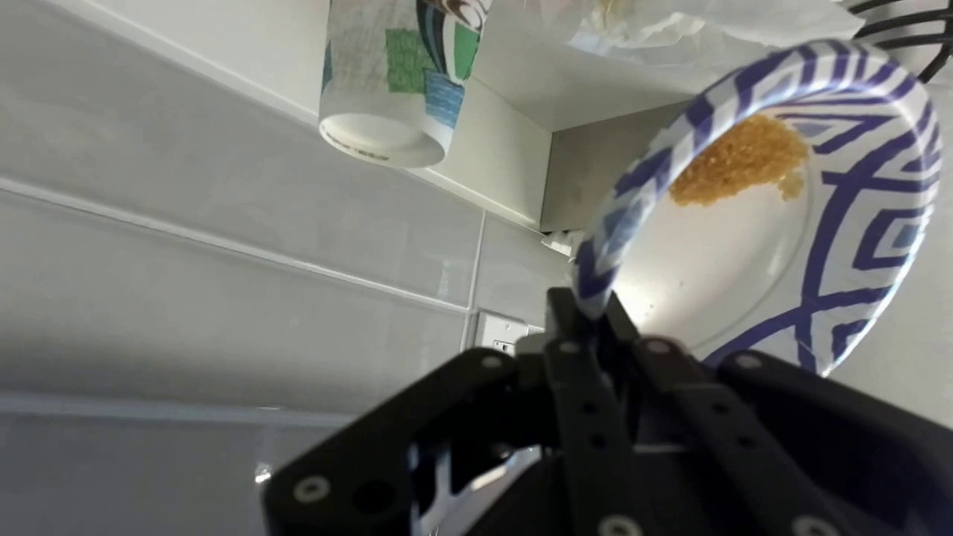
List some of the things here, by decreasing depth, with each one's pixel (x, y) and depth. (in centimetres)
1. white electrical outlet: [500, 333], 53.3 cm
2. patterned paper cup: [396, 72], 23.1 cm
3. brown crumbly food: [758, 150], 15.7 cm

